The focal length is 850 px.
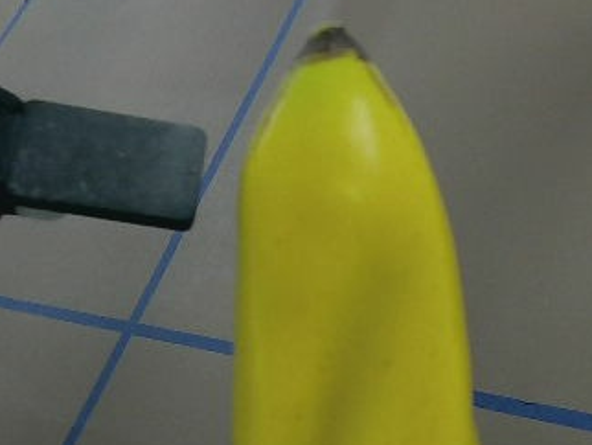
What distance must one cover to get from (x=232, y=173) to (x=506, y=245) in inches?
9.74

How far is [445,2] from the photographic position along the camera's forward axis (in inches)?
28.16

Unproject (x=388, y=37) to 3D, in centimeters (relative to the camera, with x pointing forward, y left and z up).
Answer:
(72.0, -7.8, 15.5)

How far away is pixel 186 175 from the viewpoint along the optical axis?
0.205 metres

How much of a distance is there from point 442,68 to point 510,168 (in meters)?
0.124

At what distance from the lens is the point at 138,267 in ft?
2.227

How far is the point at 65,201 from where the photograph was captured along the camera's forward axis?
19.5 cm

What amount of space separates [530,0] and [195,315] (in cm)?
35.7

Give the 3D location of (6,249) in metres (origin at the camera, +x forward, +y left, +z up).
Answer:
(0.763, 0.261, -0.024)

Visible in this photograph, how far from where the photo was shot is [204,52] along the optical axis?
2.683 feet

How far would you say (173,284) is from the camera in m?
0.651

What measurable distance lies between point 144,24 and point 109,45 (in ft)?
0.141

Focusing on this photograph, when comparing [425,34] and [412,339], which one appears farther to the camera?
[425,34]

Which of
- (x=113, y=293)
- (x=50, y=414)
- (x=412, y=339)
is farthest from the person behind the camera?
(x=113, y=293)

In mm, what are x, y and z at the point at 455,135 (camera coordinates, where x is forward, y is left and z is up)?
(624, -116, 64)

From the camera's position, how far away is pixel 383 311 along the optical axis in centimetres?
13.0

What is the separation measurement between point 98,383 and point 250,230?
51.4 cm

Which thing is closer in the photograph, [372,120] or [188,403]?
[372,120]

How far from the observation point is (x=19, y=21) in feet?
3.326

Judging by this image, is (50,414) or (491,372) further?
(50,414)

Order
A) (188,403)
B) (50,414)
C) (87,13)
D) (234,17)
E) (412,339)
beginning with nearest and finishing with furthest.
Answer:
(412,339)
(188,403)
(50,414)
(234,17)
(87,13)

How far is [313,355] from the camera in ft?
0.427

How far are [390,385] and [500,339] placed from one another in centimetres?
40.1
